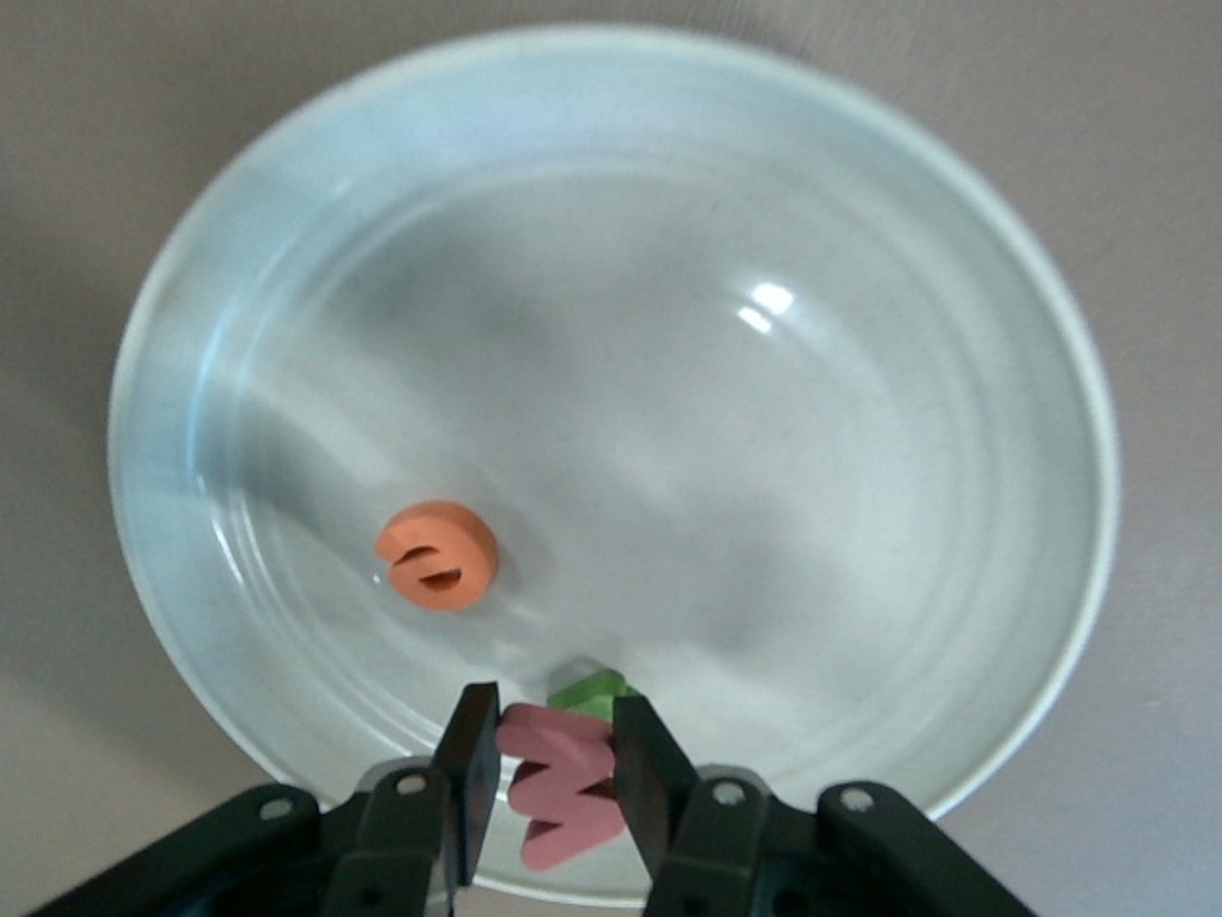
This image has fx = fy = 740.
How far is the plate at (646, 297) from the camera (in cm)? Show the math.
True size ≈ 18.5 cm
Opposite edges: (113, 407), (1112, 429)
Size in pixels = sqrt((1112 - 113)^2 + (429 - 407)^2) = 999 px
Distance = focal length * true size / size in pixels = 740 * 18.5 / 999 = 13.7 cm
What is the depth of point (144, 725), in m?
0.212
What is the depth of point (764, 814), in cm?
10.9
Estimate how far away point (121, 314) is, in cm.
16.1
